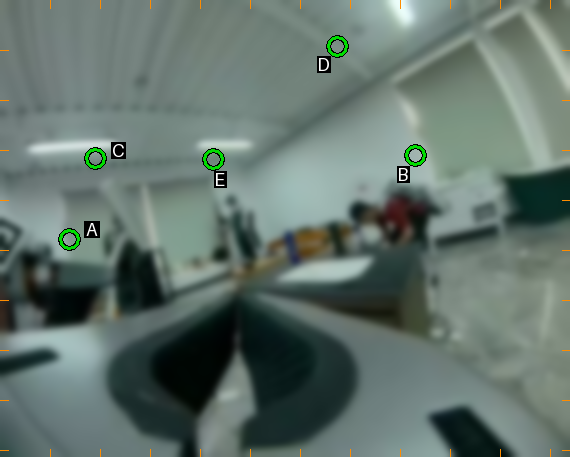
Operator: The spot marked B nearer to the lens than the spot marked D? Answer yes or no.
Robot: No.
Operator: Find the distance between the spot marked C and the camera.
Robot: About 258 cm.
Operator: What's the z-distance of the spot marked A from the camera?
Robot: About 263 cm.
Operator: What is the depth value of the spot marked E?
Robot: About 490 cm.
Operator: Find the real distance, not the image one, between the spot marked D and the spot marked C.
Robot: About 446 cm.
